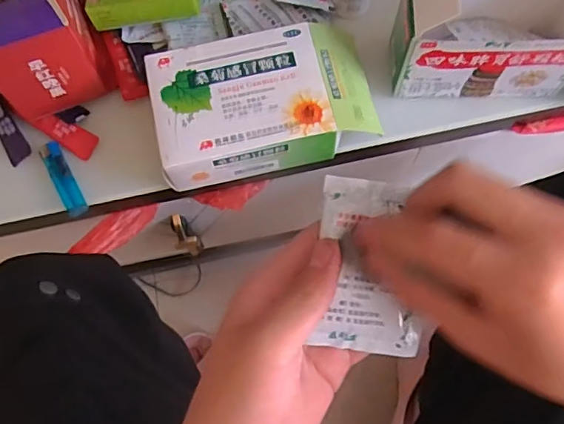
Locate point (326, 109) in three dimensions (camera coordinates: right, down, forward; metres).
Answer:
(0.038, -0.088, 0.452)

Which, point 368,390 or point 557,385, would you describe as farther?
point 368,390

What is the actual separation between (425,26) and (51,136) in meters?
0.36

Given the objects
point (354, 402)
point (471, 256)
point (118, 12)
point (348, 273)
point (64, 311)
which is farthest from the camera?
point (354, 402)

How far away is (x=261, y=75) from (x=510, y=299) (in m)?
0.32

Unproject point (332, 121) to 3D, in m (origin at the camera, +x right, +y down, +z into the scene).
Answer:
(0.043, -0.077, 0.448)

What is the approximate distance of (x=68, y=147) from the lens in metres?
0.51

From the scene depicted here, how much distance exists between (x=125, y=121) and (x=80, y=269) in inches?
5.97

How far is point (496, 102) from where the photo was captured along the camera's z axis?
51.3 cm

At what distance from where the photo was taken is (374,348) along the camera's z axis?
27.3cm

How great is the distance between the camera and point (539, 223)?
202 mm

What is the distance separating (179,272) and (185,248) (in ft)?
0.86

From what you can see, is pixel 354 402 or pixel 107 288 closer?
pixel 107 288

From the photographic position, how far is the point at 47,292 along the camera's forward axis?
43.1cm

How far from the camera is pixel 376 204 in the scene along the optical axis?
0.862 ft

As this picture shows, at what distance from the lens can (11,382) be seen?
16.07 inches

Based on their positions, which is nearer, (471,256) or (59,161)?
(471,256)

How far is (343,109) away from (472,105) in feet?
0.47

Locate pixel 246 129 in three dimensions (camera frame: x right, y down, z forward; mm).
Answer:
(-30, -70, 449)

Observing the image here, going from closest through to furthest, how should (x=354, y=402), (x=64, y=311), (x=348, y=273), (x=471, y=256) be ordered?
1. (x=471, y=256)
2. (x=348, y=273)
3. (x=64, y=311)
4. (x=354, y=402)

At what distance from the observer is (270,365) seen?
23.0 centimetres

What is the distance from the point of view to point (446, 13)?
1.367 ft

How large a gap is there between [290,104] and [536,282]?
29.3cm
